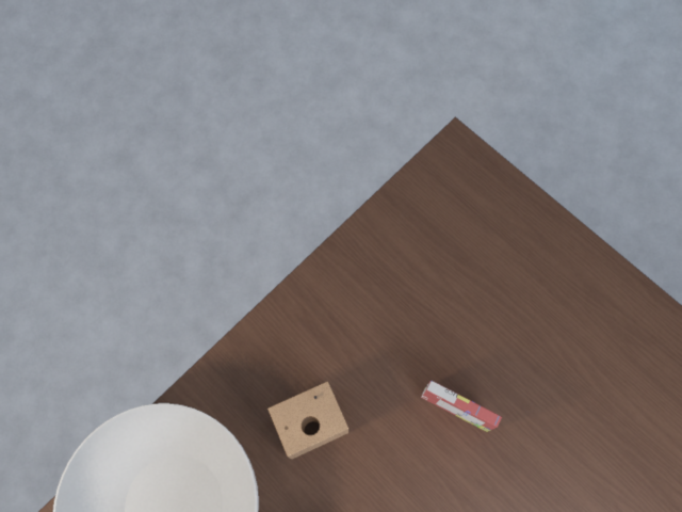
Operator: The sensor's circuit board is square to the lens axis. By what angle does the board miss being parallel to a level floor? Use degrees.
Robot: 18
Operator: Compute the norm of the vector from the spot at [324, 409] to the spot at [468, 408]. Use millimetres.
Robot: 184
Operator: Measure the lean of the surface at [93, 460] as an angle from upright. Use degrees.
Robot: 23
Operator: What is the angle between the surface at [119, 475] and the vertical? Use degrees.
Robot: 53
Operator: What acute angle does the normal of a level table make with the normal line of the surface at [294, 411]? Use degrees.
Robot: 0
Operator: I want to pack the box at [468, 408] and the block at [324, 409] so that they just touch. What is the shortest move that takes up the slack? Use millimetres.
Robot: 111
